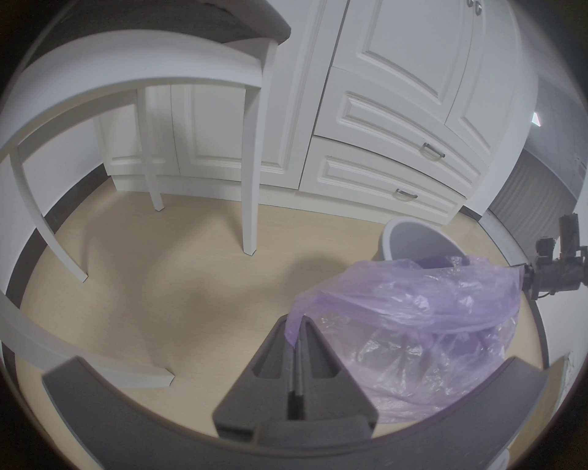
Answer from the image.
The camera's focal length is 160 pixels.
Compare the point at (419, 249) with the point at (154, 234): which one is closer to the camera? Answer: The point at (419, 249)
From where this photo was taken, how far away is the point at (203, 106)? Answer: Around 30.7 centimeters
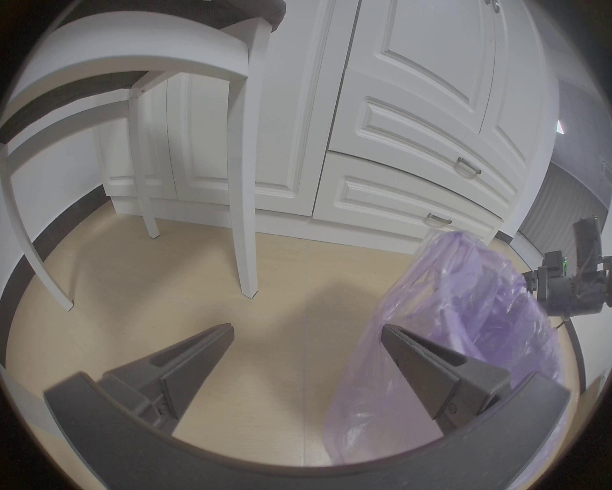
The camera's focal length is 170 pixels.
Compare the point at (341, 340) with the point at (395, 260): which one is closer to the camera? Answer: The point at (341, 340)
From where this photo was taken, how far away is the point at (229, 293)? Answer: Around 32.0 centimeters
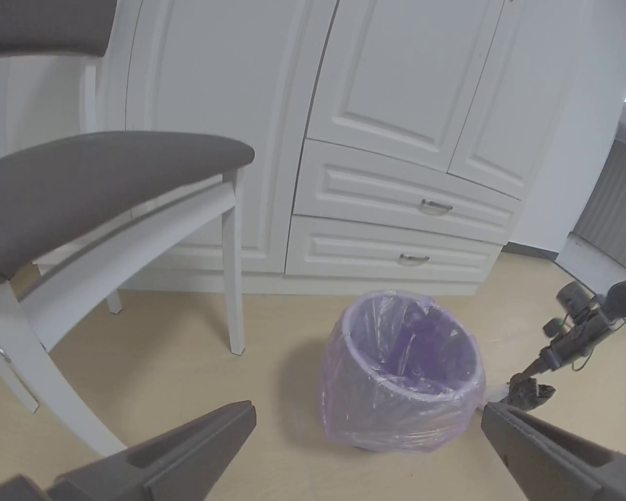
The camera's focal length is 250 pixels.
Compare the point at (526, 254) with the point at (324, 107): which one is closer to the camera? Answer: The point at (324, 107)
From where this photo was taken, how far away is the point at (397, 440)? Answer: Around 25.3 centimeters
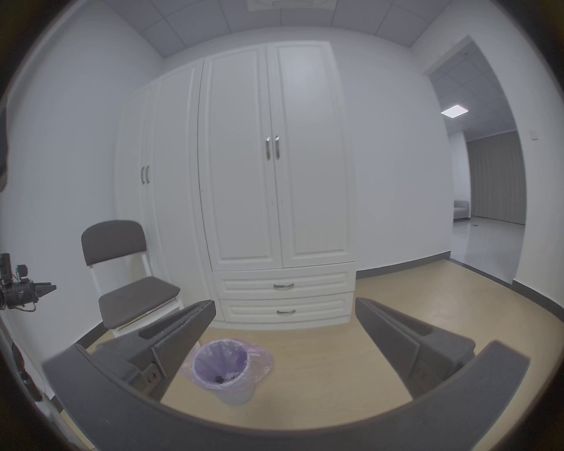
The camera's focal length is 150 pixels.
From where this photo was taken, how far away is the point at (256, 313)? Answer: Around 83.3 centimeters
